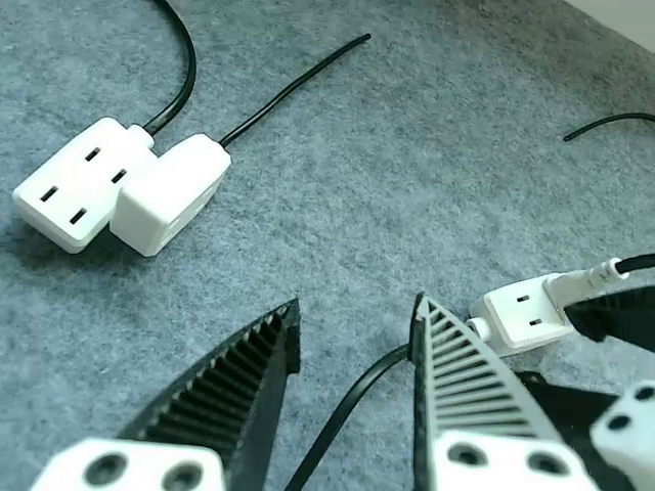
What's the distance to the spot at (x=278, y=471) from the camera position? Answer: 0.172 metres
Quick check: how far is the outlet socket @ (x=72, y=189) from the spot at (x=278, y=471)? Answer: 0.128 metres
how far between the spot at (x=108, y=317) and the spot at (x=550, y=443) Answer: 0.155 metres
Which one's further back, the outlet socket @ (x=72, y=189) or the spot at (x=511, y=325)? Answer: the spot at (x=511, y=325)
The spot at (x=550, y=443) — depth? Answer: 0.076 metres
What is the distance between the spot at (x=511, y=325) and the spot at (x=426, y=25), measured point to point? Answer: 0.204 metres
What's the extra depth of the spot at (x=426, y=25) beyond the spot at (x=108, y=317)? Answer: 0.126 metres
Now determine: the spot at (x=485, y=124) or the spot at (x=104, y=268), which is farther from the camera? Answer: the spot at (x=485, y=124)
